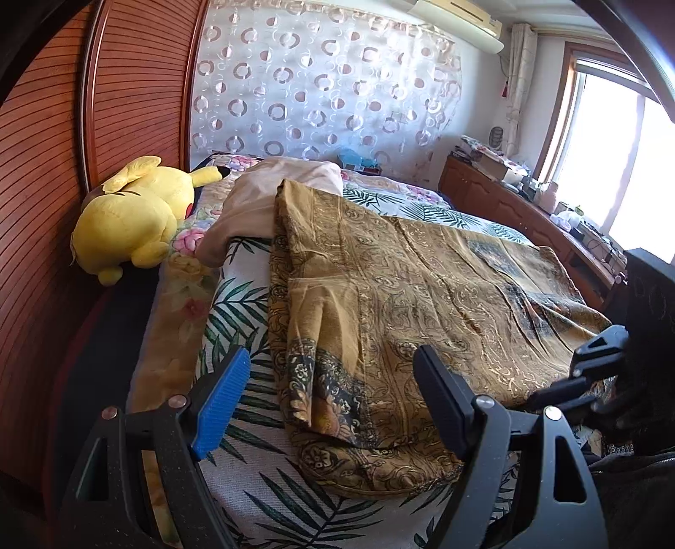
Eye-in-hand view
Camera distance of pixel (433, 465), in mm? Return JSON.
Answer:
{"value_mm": 120}
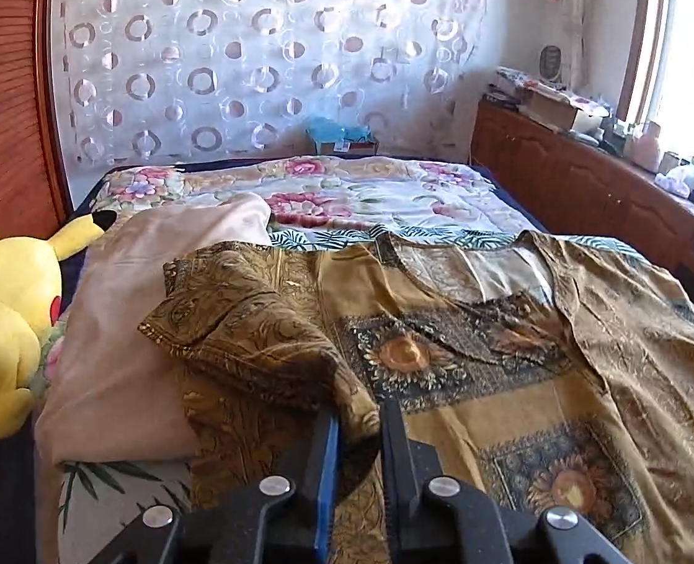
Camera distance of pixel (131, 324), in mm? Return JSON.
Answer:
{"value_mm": 226}
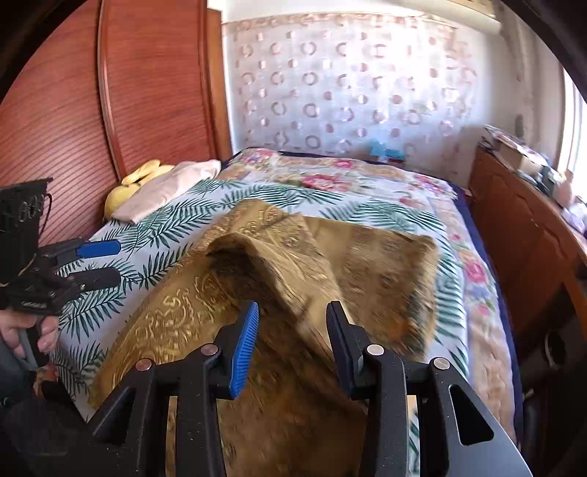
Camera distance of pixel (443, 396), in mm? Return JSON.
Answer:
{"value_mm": 47}
